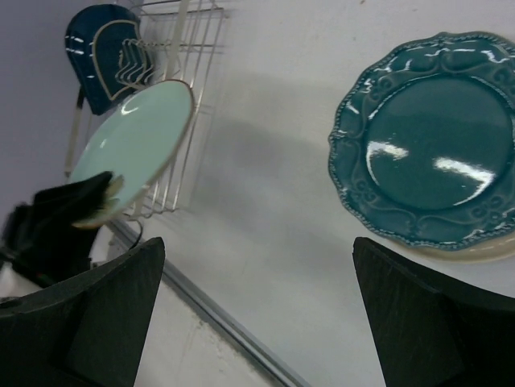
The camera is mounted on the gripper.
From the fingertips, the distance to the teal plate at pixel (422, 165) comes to 9.2 inches.
